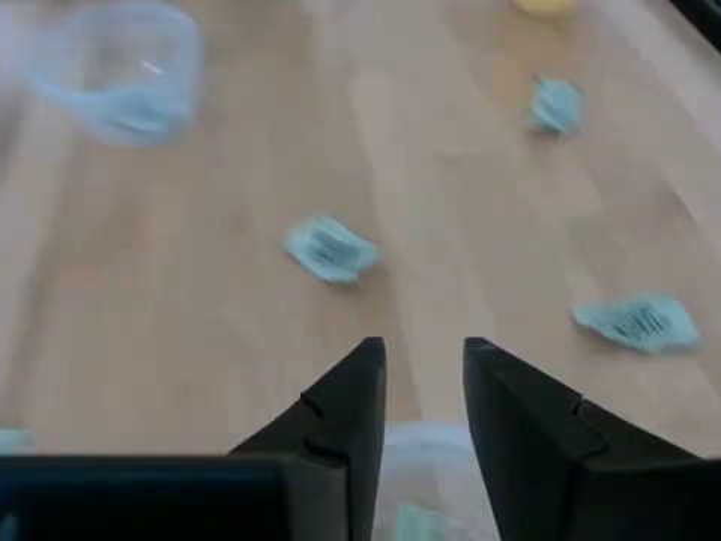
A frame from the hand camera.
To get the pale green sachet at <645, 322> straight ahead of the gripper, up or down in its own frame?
down
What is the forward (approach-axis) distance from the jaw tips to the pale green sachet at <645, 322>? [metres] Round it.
0.13 metres
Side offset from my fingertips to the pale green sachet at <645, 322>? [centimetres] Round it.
right 13 centimetres
